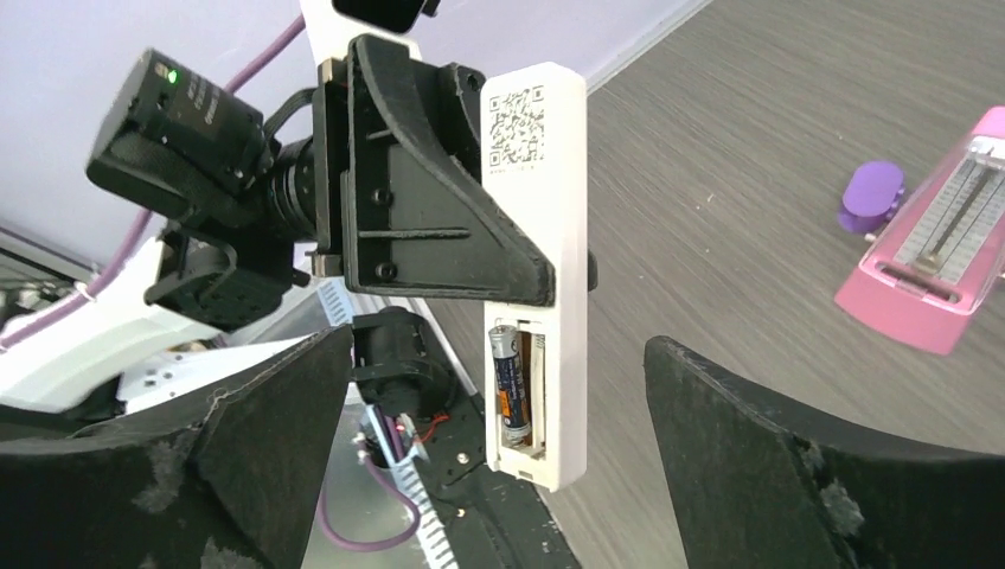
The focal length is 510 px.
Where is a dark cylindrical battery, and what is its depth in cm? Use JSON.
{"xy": [504, 337], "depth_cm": 18.6}
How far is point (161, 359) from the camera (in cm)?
43.5
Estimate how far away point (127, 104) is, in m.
0.221
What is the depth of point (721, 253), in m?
0.533
